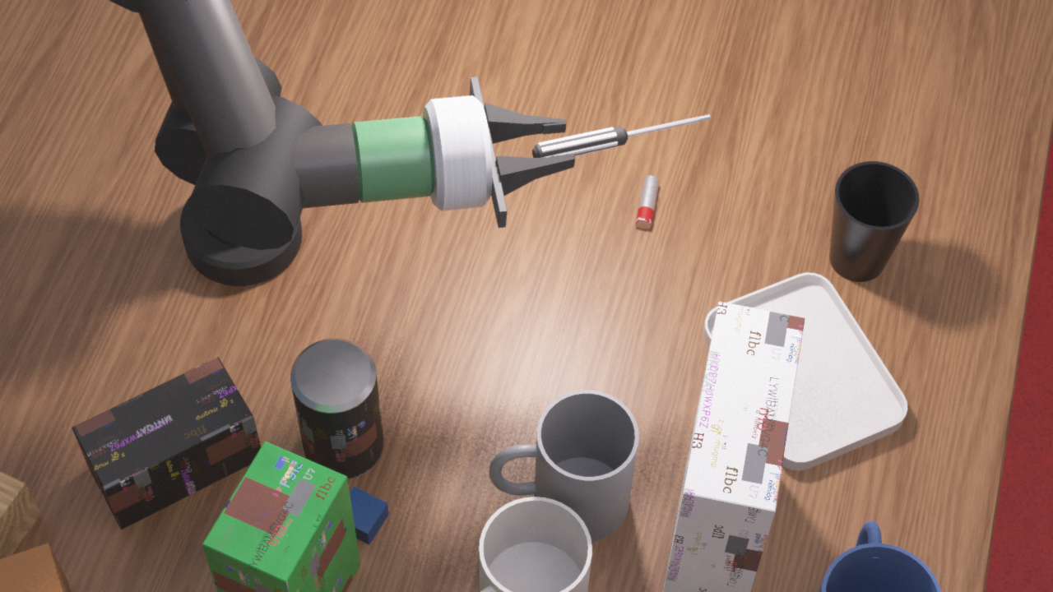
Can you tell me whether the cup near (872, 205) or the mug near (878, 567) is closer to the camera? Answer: The mug.
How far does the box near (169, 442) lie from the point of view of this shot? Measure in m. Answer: Around 1.40 metres.
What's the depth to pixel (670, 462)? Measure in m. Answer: Around 1.48 metres.
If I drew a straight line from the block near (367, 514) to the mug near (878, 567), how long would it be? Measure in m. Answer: Around 0.40 metres.
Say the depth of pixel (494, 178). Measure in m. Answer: Around 1.32 metres.
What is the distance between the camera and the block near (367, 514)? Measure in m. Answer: Around 1.43 metres.
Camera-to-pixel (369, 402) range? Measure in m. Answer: Around 1.38 metres.
